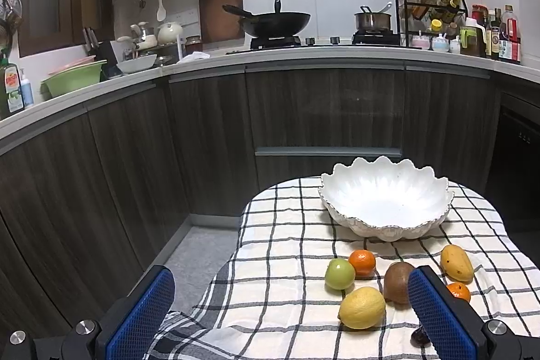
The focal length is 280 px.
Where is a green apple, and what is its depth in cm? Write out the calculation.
Position in the image: (341, 274)
Opposite edges: (336, 289), (345, 259)
Apparent size = sqrt((345 - 336)^2 + (289 - 259)^2) = 31 px
Real size ≈ 4.6 cm
Depth = focal length * real size / apparent size = 280 * 4.6 / 31 = 41.5 cm
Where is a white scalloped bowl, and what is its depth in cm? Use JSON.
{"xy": [387, 201], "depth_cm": 62.8}
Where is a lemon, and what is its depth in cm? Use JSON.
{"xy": [364, 307], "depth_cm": 32.3}
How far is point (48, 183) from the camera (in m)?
0.56
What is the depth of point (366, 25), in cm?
105.2
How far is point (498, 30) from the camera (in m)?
0.81
